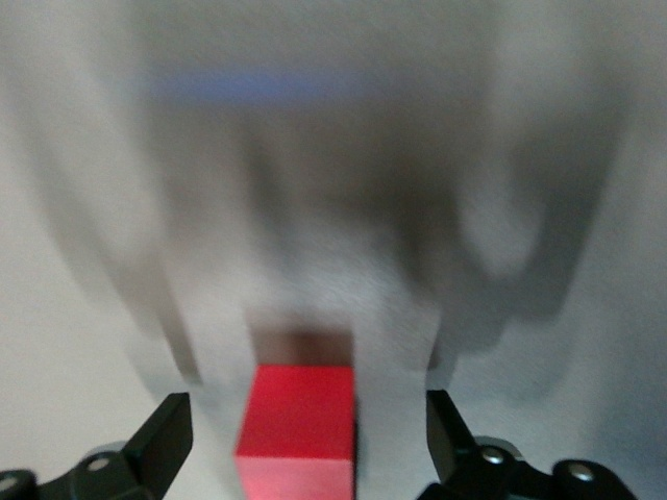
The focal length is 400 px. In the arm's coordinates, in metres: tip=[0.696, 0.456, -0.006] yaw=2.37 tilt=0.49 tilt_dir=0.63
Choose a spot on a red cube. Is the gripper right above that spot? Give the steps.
Red cube: pixel (299, 428)
Where the gripper would land: (309, 398)
Error right in the picture ≈ 0.000 m
Error up in the picture ≈ 0.017 m, ignoring height (the point only appears below the landing spot because of the viewpoint)
Picture right, in the arm's axes = (cos(yaw), sin(yaw)) = (cos(2.37), sin(2.37)) = (-0.717, 0.697)
Picture up, in the arm's axes = (-sin(yaw), cos(yaw)) = (-0.697, -0.717)
Move = error right × picture right + error up × picture up = 0.000 × (-0.717, 0.697) + 0.017 × (-0.697, -0.717) = (-0.012, -0.012) m
Target = tip + move = (0.696, 0.456) + (-0.012, -0.012) = (0.684, 0.444) m
Length of the move = √((-0.012)² + (-0.012)²) = 0.017 m
Lined up (within 0.02 m)? 0.017 < 0.02, so yes
